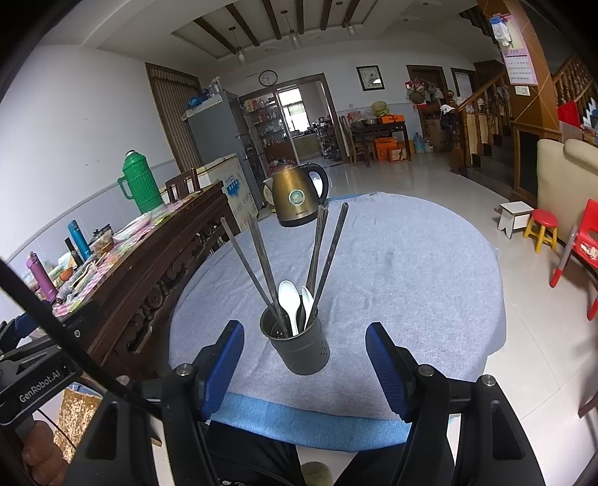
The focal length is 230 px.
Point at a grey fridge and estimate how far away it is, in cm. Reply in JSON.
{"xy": [219, 127], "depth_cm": 245.3}
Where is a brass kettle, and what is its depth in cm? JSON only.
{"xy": [295, 199], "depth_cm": 73.6}
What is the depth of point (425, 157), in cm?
352.6
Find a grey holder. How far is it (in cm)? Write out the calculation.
Position in the image: (304, 353)
Opposite edges: (273, 346), (321, 330)
Apparent size = sqrt((321 - 273)^2 + (346 - 330)^2) = 51 px
True size ≈ 6.6 cm
Distance from the camera = focal length * true size / apparent size = 230 * 6.6 / 51 = 29.8 cm
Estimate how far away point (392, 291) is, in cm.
41.0
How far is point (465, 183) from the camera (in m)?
2.178
